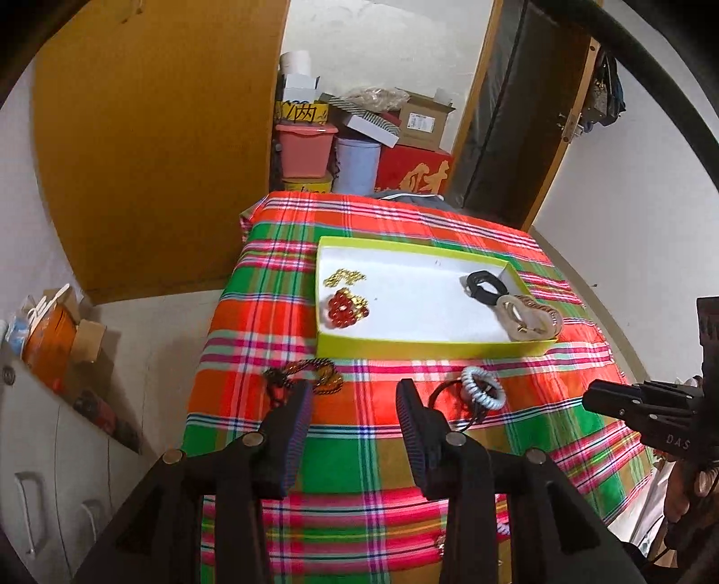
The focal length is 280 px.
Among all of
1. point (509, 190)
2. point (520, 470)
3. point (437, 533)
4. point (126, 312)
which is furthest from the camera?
point (509, 190)

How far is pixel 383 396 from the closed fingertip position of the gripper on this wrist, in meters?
0.10

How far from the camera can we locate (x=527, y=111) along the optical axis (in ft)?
4.24

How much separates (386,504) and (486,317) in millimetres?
246

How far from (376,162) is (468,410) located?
42.08 inches

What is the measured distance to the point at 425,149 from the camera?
1.09m

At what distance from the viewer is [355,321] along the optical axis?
10.54 inches

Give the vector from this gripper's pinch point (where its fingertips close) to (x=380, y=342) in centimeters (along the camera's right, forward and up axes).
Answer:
(2.0, 9.8, 1.0)

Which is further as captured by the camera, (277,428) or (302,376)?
(302,376)

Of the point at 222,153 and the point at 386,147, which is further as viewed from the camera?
the point at 386,147

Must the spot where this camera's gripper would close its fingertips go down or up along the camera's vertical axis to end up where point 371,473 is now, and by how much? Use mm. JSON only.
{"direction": "down", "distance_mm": 83}

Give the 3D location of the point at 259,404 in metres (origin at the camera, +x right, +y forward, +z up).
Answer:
(-0.076, 0.201, -0.072)

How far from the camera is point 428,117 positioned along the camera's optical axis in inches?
37.91

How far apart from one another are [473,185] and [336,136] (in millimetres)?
1295

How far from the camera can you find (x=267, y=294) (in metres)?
0.28

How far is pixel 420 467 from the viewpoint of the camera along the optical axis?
0.241 feet

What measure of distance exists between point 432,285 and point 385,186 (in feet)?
3.29

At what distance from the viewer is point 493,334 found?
29.7 cm

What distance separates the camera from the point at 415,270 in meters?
0.35

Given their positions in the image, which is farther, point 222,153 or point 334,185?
point 334,185

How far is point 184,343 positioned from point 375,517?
0.84 m

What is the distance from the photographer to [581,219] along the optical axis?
4.418ft

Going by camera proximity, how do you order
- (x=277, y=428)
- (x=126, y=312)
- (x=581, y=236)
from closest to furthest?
(x=277, y=428) < (x=126, y=312) < (x=581, y=236)

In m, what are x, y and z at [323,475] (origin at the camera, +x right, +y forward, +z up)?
(-0.023, 0.173, -0.116)

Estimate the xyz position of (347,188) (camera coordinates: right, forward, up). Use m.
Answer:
(-0.035, 1.065, 0.521)

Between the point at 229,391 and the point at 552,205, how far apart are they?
89.31 inches

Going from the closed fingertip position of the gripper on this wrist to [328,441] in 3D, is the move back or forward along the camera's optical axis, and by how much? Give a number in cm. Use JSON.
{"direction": "forward", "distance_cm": 6.2}
